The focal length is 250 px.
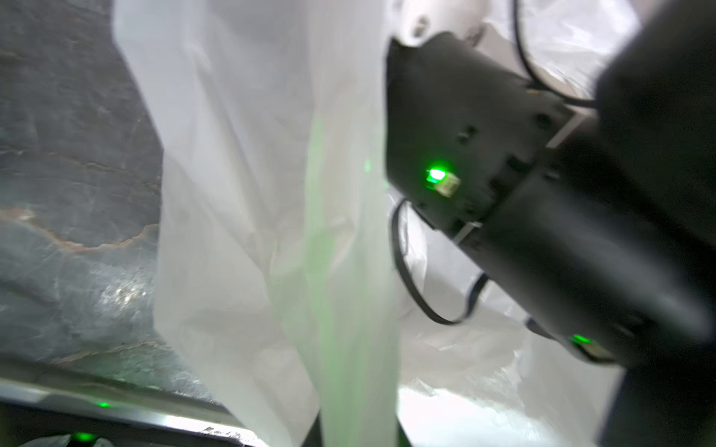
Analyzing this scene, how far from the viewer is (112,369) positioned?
15.4 cm

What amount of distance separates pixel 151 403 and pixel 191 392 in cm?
2.1

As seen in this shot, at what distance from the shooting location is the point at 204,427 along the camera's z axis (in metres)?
0.172

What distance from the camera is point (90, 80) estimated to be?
0.149 m

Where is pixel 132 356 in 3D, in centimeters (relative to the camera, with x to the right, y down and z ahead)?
(-14.3, 8.4, 15.9)

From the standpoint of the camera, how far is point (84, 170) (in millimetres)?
148

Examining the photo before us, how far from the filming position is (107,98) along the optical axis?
152 mm

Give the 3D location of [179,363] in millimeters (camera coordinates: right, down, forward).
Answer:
(-120, 94, 170)

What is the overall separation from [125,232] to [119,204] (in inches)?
0.66

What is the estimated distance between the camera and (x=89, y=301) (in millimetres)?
150

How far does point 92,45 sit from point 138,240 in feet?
0.368

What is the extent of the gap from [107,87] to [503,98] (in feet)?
0.707

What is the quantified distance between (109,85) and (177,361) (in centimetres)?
17.1

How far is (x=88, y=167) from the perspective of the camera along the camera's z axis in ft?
0.488

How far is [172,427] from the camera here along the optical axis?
0.163 metres

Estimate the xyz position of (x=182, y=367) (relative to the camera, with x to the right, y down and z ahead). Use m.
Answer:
(-0.119, 0.097, 0.170)

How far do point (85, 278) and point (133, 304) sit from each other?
29 millimetres

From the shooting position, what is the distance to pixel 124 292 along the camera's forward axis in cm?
15.7
